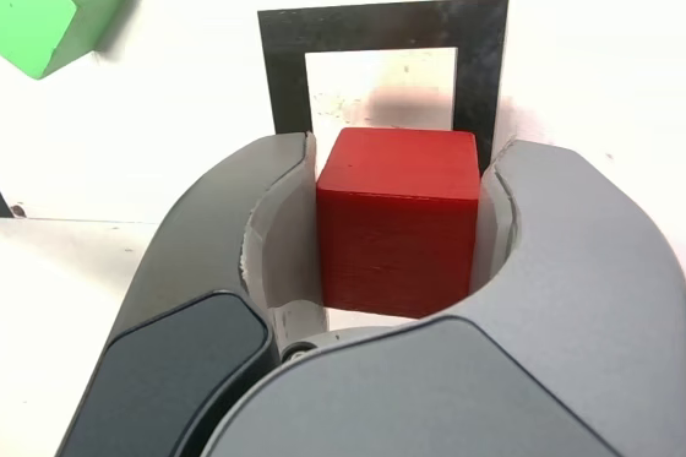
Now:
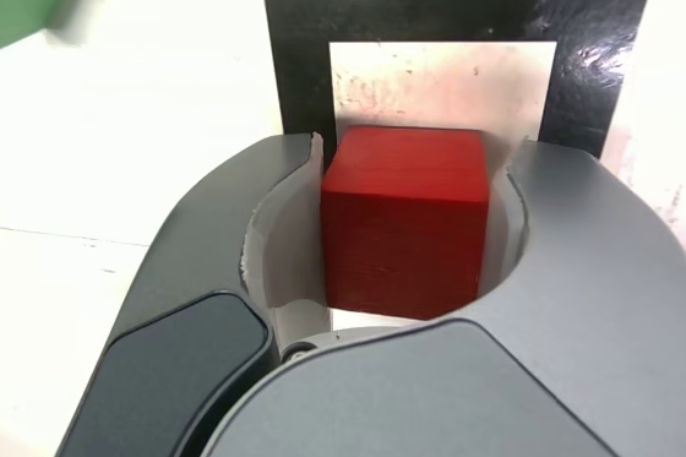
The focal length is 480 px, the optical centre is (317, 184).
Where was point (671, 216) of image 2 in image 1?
hidden
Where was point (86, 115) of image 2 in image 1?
[119, 116]
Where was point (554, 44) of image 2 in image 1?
[455, 49]
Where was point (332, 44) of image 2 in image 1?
[307, 55]
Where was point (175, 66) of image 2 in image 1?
[193, 75]
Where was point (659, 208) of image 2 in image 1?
hidden
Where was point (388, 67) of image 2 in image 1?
[347, 69]
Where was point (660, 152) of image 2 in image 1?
[534, 120]
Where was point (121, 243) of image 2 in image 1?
[140, 223]
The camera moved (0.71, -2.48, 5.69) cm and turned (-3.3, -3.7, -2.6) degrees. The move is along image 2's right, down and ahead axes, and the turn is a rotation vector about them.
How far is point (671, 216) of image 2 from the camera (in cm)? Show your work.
In image 1: hidden, so can't triangulate
Estimated depth: about 14.5 cm
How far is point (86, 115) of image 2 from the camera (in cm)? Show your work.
In image 1: (119, 116)
Lens distortion: small
Without the rotation = (119, 116) rotated by (3.3, 3.7, 2.6) degrees = (156, 81)
Disparity in x = 156 - 86 = 70 px
Pixels from centre = 156 - 317 = -161 px
Depth = (focal length * move right - pixels from centre * move ahead) / disparity = (480 * 0.71 - (-161) * 5.69) / 70 = (340.8 - (-916.09)) / 70 = 1256.89 / 70 = 18.0 cm
